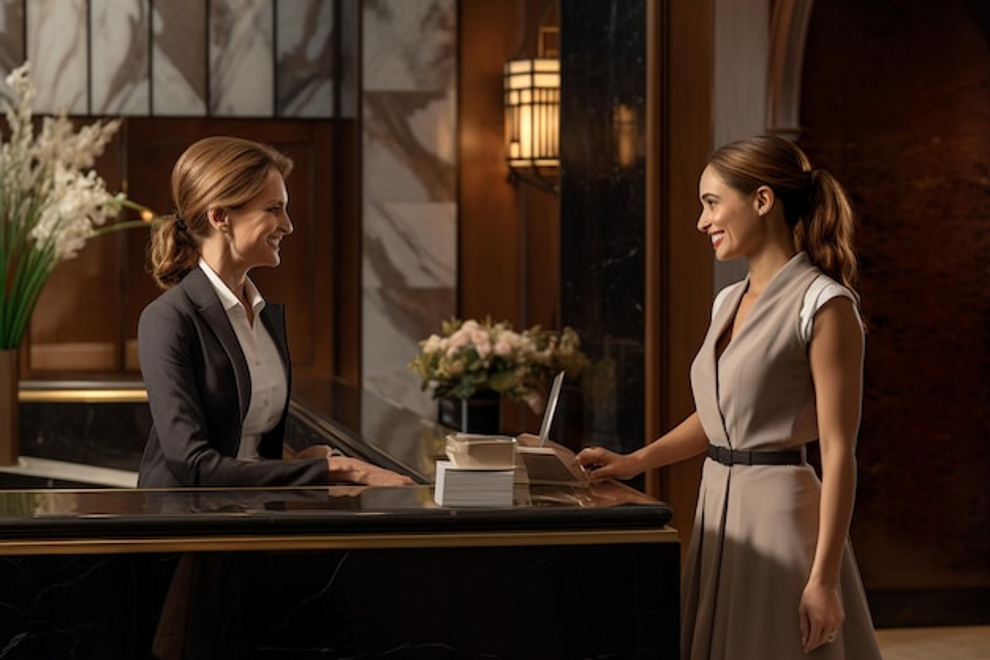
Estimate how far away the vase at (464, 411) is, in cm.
667.2
